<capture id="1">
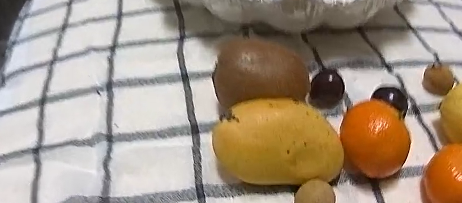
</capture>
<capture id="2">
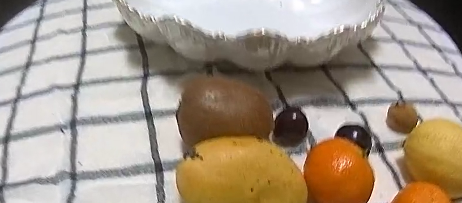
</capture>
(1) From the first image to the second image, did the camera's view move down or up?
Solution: Up.
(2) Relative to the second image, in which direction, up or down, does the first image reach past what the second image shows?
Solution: Down.
